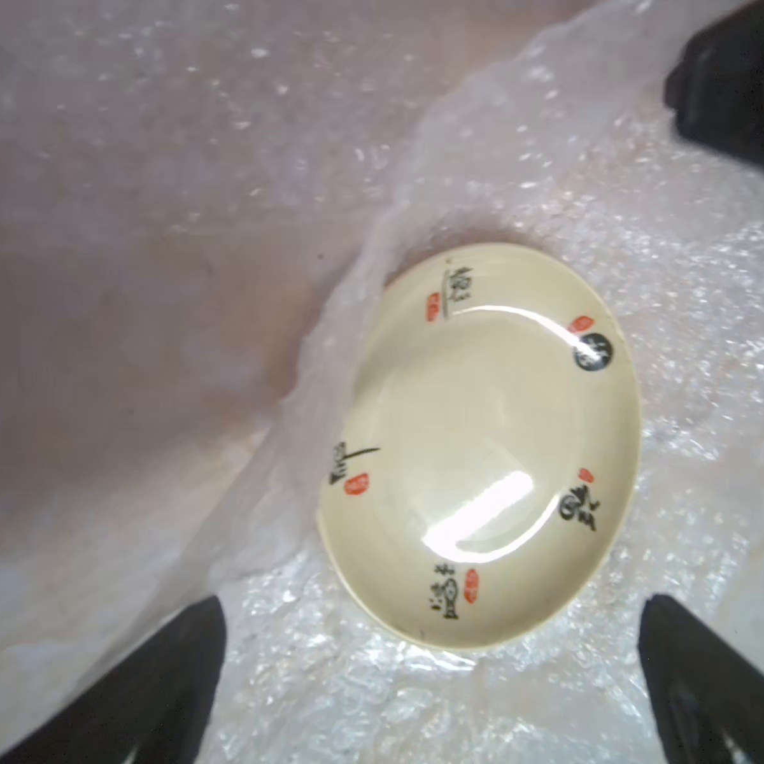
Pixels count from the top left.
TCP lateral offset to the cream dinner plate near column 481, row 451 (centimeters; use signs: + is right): 2.2
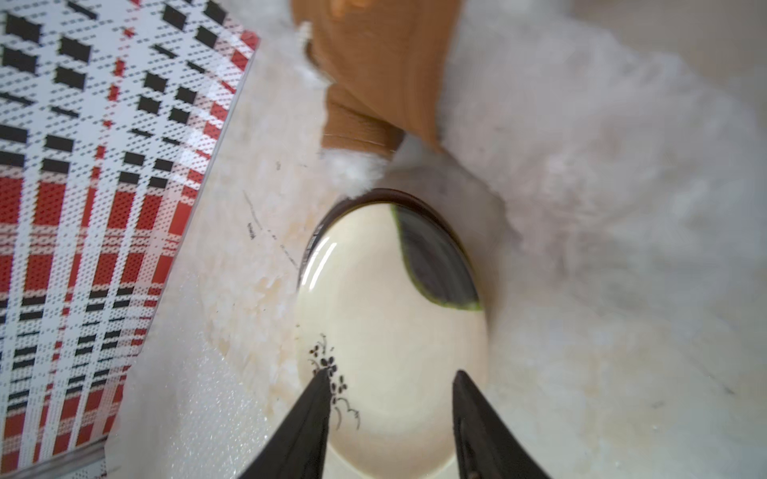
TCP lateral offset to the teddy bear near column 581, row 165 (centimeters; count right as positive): 5.8
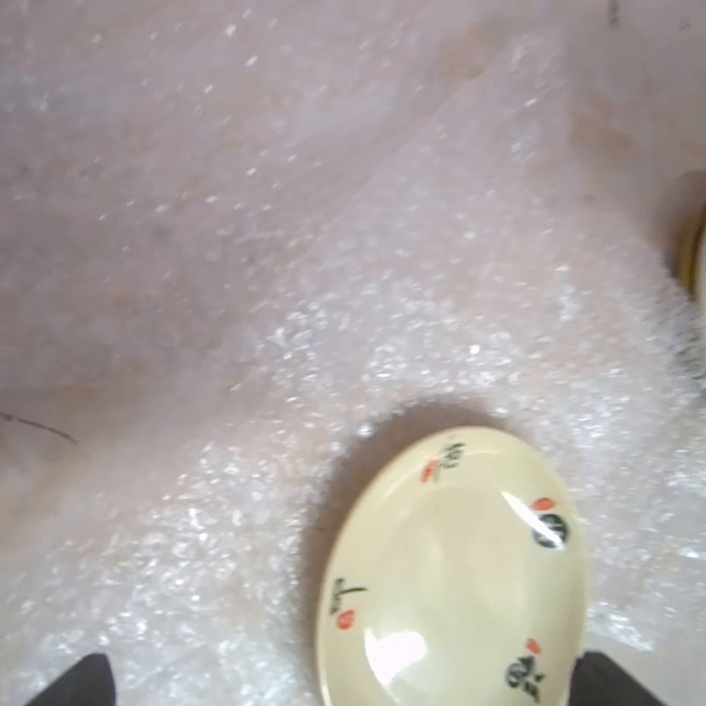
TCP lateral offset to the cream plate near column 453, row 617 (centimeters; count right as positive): 5.4
